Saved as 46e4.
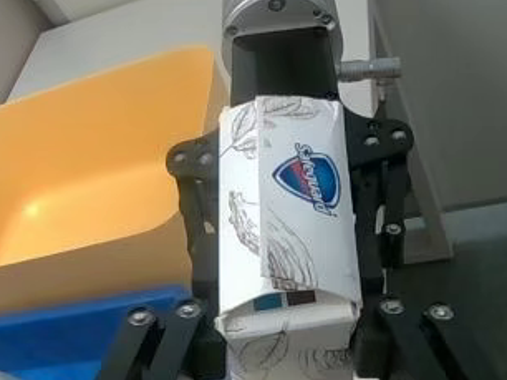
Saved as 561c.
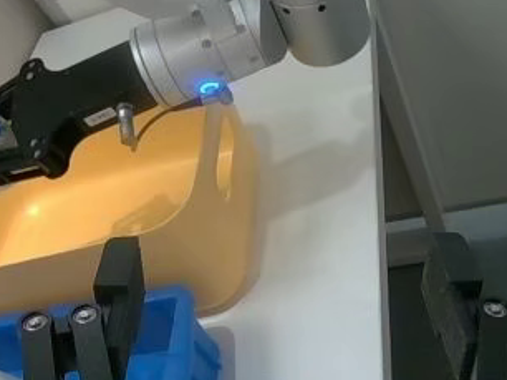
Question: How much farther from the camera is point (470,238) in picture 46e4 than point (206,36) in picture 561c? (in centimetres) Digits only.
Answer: 97.3

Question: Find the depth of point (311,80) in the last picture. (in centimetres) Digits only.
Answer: 68.0

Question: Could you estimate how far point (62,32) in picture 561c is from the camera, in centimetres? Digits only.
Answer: 96.8

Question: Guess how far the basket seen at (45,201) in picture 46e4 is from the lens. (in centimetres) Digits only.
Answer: 60.4

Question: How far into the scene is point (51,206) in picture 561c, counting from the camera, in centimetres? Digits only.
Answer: 61.7

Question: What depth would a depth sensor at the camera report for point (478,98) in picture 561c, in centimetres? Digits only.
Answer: 104.1

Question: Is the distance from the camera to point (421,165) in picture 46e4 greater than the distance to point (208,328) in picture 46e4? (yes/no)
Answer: Yes.

